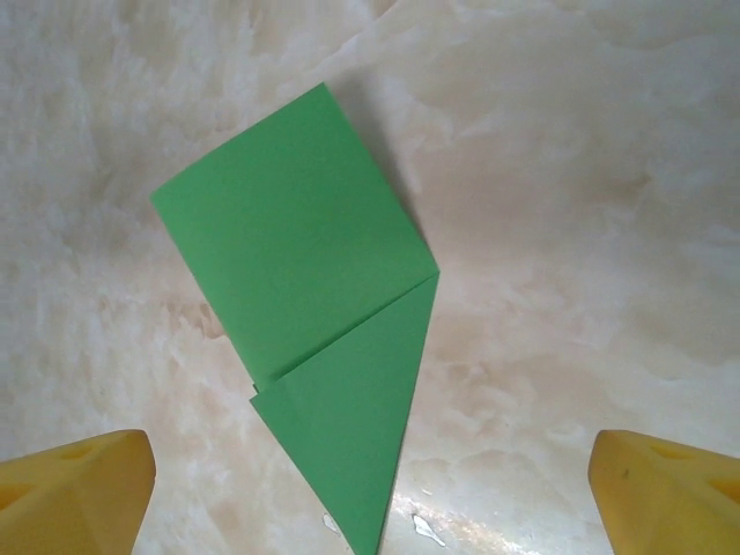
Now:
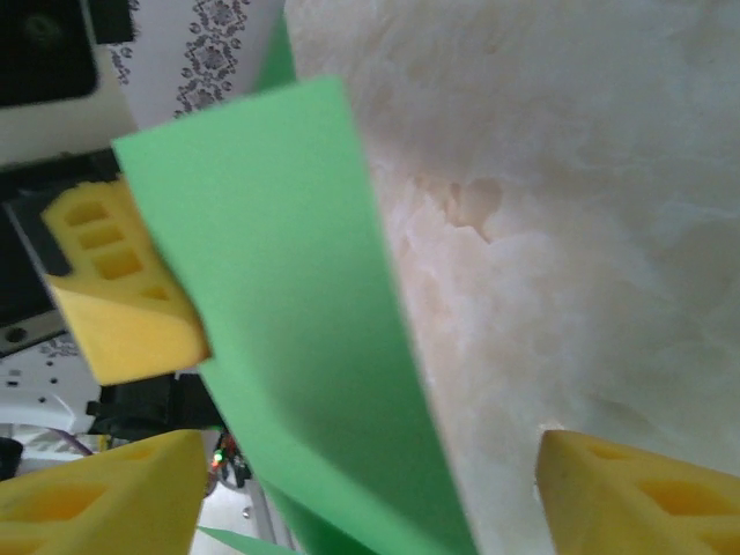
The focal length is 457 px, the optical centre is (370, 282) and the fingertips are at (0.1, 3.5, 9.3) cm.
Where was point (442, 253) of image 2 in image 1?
[207, 363]
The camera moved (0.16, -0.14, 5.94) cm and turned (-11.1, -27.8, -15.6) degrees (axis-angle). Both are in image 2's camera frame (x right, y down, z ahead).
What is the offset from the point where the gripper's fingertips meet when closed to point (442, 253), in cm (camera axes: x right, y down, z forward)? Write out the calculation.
Same point in image 1: (207, 363)
Lens distortion: small, but the shift is too small to rely on once the turn is undone
Depth by eye ≈ 23.6 cm
Right of the camera = (x - centre x) * depth / focal length = (442 - 370) * 23.6 / 457 = 3.7 cm
Down from the camera = (y - centre y) * depth / focal length = (253 - 282) * 23.6 / 457 = -1.5 cm
Offset = (right, down, depth) - fingertips = (3.7, -1.5, 23.6) - (0.1, 3.5, 9.3) = (3.6, -5.0, 14.3) cm
Would the fingertips close on that exact spot? no
